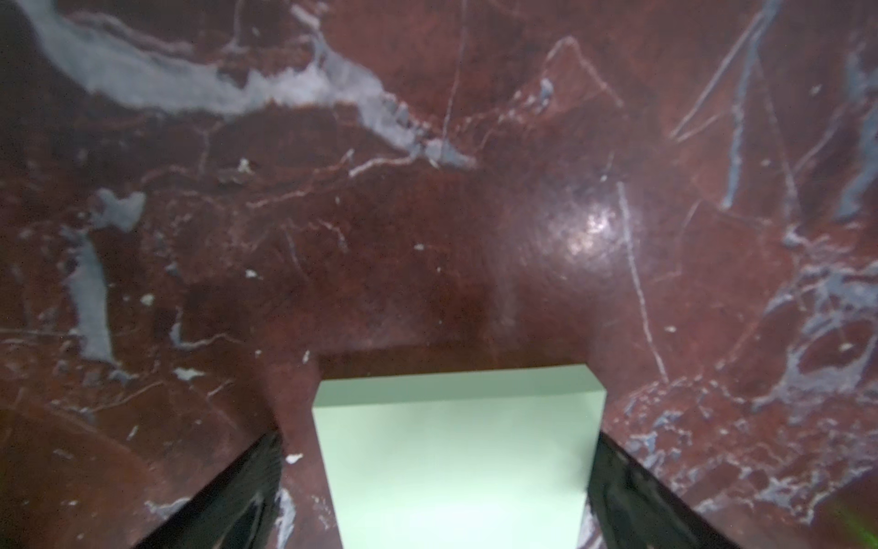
How far from the camera would you say the green sticky note seen at <458, 458> is? Answer in cm. Tell me briefly.
=> 9 centimeters or so.
